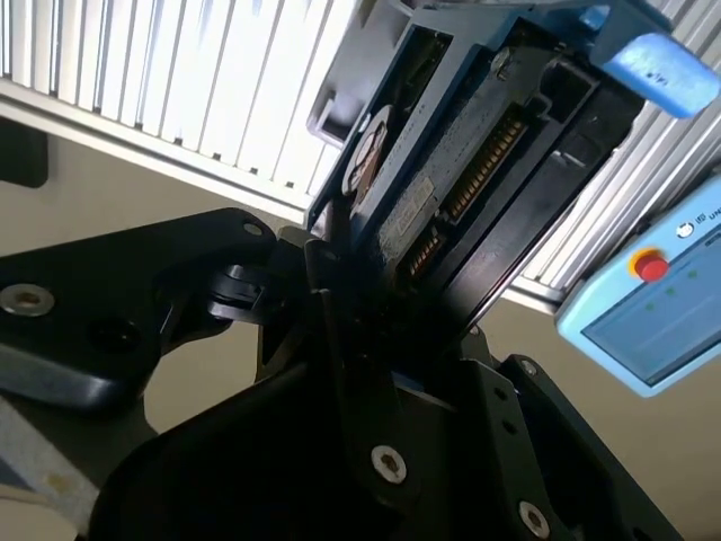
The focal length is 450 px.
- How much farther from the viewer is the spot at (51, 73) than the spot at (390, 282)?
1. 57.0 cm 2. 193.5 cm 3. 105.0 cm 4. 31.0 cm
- 4
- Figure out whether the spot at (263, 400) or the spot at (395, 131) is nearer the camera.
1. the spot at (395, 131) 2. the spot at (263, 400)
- 2
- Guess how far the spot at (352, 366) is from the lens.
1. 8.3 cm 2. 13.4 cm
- 1
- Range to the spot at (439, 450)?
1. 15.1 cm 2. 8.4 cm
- 2
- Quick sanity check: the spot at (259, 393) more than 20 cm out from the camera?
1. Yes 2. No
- 2
